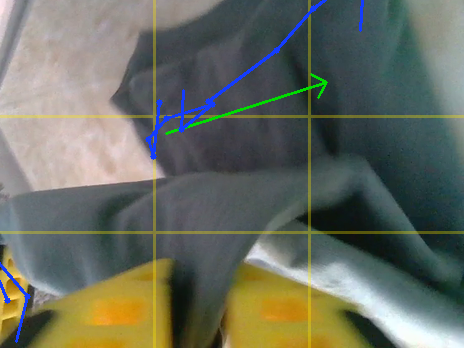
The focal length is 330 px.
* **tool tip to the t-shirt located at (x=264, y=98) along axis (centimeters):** 14.0
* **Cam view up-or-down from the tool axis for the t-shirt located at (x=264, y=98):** up
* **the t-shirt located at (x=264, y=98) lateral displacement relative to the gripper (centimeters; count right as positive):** 4.4
